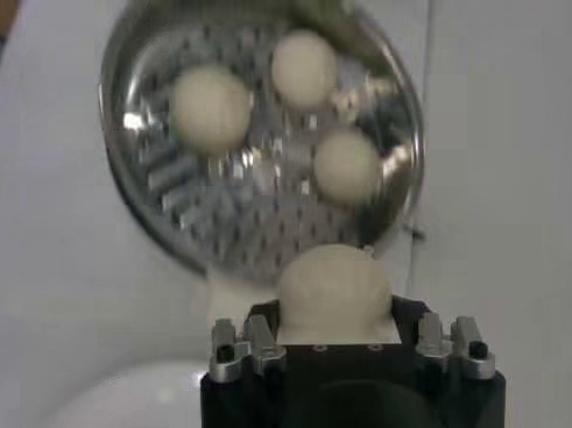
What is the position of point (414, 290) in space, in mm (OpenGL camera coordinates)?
(205, -122, -596)

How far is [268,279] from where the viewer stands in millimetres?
325

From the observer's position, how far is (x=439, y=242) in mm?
573

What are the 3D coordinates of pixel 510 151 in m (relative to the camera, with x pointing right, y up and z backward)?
(0.311, 0.087, -0.505)

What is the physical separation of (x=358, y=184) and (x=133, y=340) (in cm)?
32.0

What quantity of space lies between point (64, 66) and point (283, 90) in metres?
0.289

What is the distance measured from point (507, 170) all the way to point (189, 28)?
0.434 meters

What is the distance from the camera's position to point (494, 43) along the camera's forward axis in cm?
57.8

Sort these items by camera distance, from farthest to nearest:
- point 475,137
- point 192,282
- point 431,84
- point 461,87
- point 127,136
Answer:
point 431,84 > point 461,87 > point 475,137 > point 192,282 > point 127,136

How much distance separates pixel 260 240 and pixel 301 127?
131 millimetres

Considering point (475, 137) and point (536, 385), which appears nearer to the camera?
point (536, 385)

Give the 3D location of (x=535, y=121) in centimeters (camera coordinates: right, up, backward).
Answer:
(33.2, 12.4, -48.1)

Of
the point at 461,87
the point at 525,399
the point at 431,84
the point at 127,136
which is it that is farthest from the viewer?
the point at 431,84

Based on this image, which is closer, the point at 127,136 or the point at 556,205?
the point at 127,136

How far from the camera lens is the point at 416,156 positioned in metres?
0.380

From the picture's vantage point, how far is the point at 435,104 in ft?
2.207

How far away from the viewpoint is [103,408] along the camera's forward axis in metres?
0.431

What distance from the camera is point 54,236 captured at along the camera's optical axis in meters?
0.460

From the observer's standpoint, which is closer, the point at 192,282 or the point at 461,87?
the point at 192,282

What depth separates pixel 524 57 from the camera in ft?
1.703

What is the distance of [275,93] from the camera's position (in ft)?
1.370

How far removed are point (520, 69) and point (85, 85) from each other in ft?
1.925

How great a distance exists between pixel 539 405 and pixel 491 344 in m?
0.084
